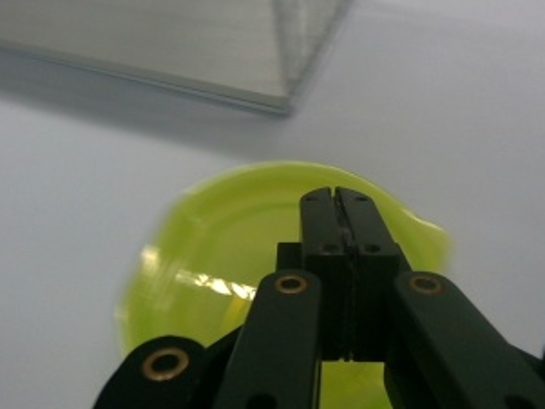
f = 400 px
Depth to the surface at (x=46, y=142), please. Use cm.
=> Approx. 28.6 cm
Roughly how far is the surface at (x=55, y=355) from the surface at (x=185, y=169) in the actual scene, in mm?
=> Approx. 123 mm
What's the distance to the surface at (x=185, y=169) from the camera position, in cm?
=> Approx. 25.6 cm
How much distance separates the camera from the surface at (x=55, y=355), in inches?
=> Approx. 7.9 in
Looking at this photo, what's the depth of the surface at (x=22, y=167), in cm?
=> Approx. 27.4 cm
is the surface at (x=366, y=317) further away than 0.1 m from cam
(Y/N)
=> N
